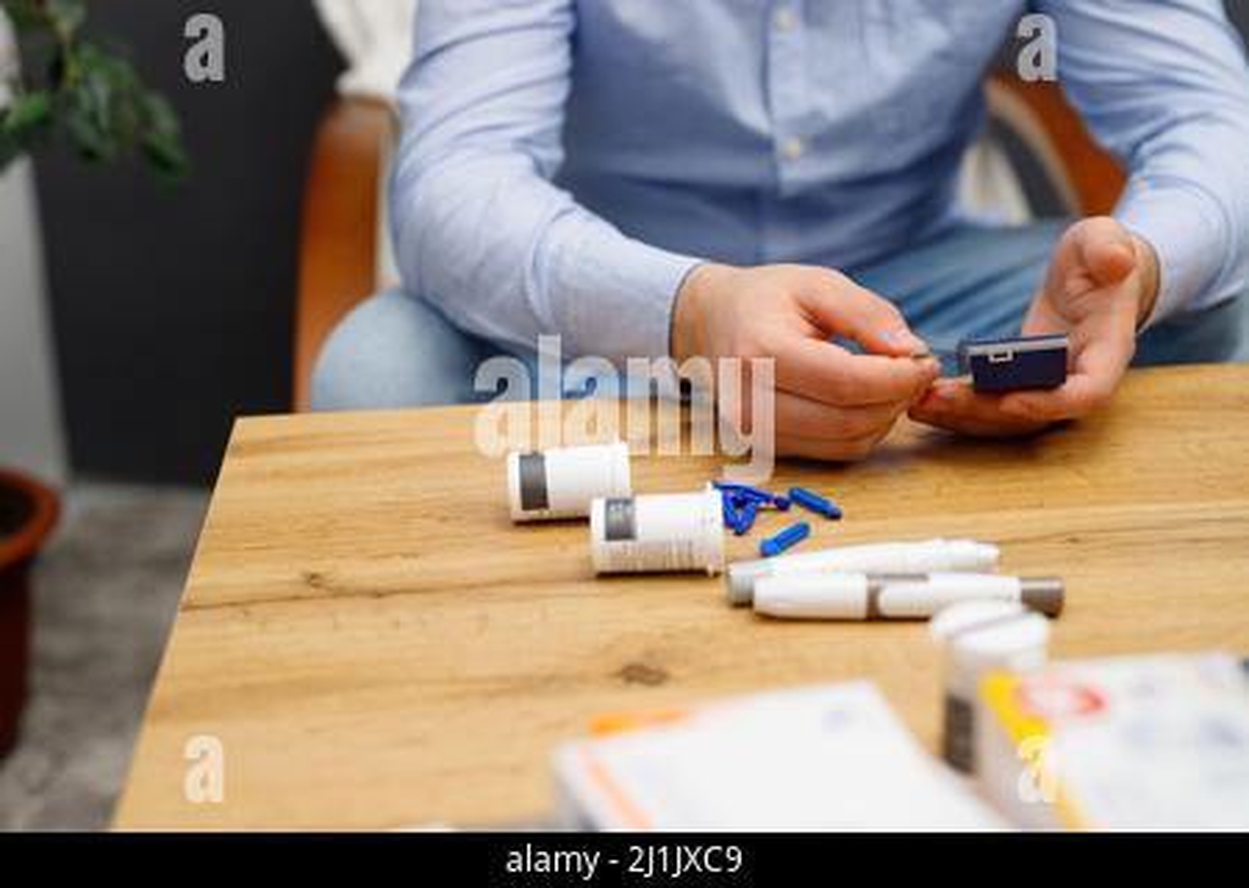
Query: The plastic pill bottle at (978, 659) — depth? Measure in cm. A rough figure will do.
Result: 80 cm
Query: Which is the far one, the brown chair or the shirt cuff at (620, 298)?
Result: the brown chair
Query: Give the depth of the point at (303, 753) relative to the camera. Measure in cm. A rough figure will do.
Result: 82 cm
